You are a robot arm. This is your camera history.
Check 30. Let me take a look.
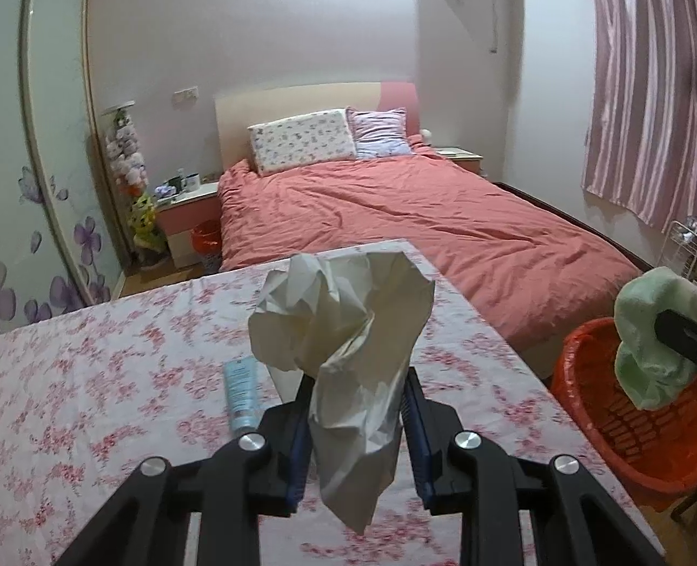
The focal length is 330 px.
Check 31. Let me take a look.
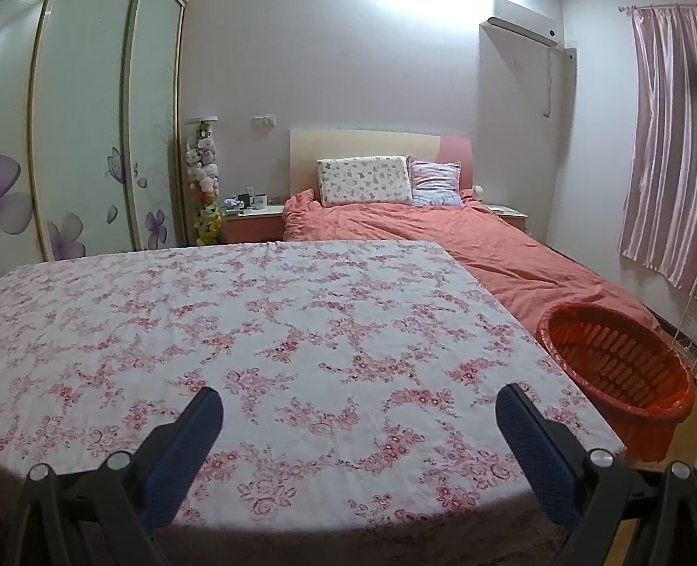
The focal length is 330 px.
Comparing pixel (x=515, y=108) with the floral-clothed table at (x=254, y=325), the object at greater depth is pixel (x=515, y=108).
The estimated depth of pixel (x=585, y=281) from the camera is one hundred nineteen centimetres.
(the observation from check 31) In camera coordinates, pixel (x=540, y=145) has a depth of two hundred sixty-six centimetres.
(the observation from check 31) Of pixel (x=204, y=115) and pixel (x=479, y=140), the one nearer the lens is pixel (x=204, y=115).
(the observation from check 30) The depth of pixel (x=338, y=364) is nine centimetres.
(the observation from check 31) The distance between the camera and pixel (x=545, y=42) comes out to two hundred fifteen centimetres.
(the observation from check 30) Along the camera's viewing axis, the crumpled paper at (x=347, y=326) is ten centimetres out.
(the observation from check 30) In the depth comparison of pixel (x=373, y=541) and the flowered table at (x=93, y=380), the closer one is pixel (x=373, y=541).
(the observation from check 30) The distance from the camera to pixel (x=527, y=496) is six centimetres.
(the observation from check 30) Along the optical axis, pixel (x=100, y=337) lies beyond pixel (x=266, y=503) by thirty-two centimetres.
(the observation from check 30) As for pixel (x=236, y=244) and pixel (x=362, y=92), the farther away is pixel (x=362, y=92).
